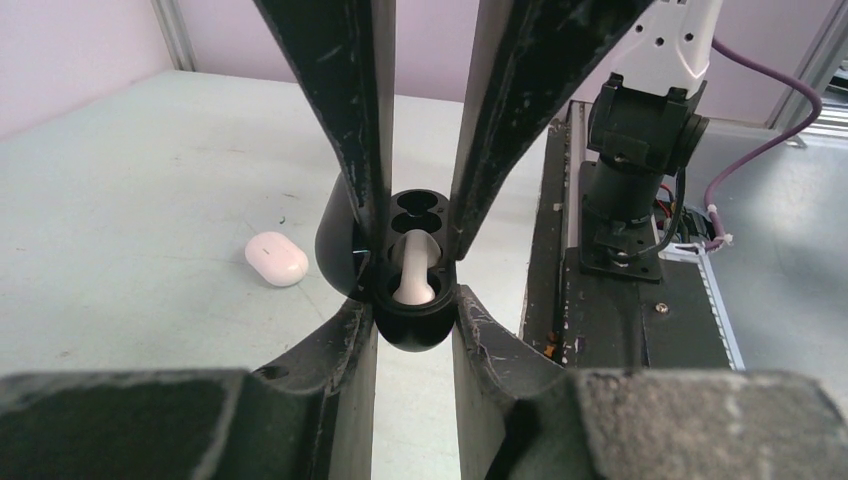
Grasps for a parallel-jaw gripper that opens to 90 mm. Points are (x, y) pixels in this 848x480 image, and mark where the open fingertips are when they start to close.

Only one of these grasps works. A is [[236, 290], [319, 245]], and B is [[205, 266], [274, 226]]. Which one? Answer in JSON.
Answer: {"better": "A", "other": "misses"}

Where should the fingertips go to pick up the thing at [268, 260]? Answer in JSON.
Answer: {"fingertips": [[248, 283], [306, 249]]}

